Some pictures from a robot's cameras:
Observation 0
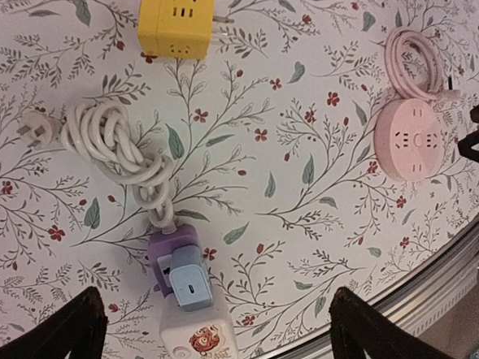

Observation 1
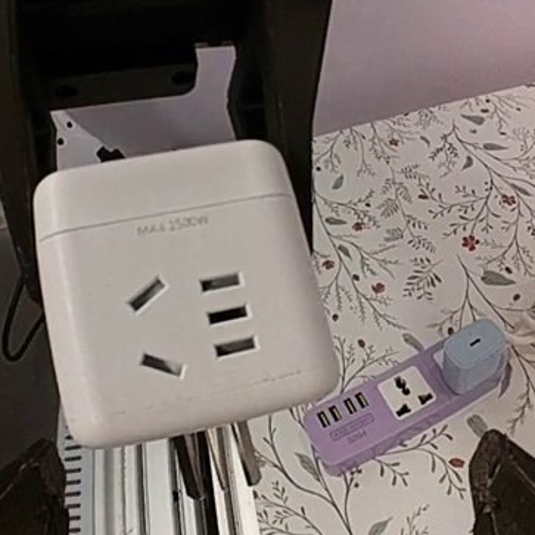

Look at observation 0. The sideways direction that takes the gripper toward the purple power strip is left.
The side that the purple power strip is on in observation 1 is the right.
